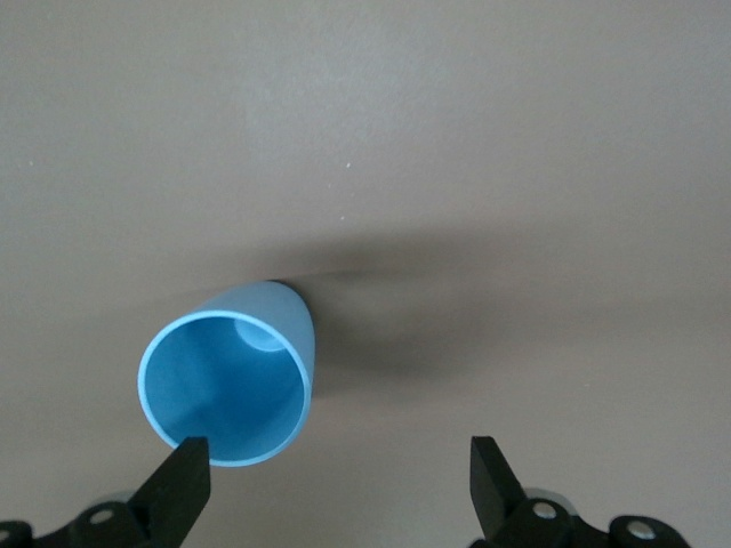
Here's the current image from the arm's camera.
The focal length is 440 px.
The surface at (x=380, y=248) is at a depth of 294 mm.
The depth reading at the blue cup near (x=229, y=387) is 274 mm.
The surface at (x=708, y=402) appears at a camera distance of 336 mm.
